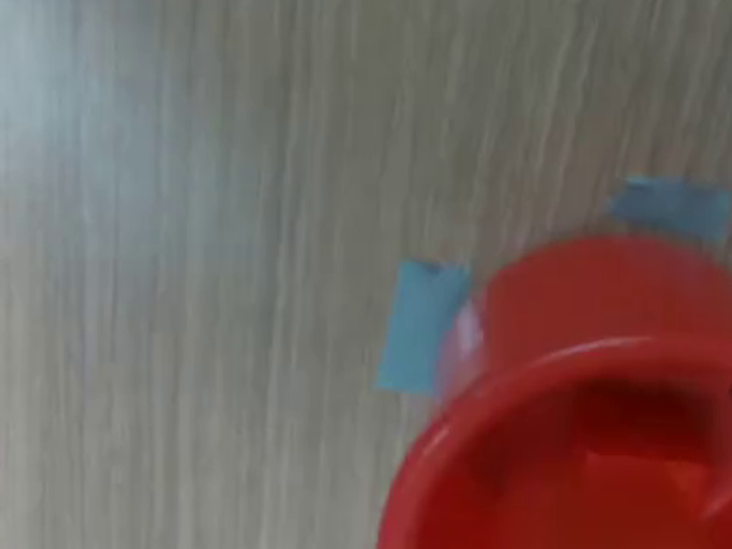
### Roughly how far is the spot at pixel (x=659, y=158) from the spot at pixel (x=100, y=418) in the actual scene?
~14.6cm

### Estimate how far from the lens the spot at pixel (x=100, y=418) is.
~28.2cm

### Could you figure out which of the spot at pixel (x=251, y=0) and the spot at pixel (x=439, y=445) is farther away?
The spot at pixel (x=251, y=0)

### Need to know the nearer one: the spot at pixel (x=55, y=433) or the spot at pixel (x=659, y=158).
The spot at pixel (x=659, y=158)

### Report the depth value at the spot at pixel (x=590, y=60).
~23.8cm

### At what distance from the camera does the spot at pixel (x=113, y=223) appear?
~26.2cm

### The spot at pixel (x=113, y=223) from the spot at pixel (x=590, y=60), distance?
~11.2cm

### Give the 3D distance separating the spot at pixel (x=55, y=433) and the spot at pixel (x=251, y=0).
~11.8cm

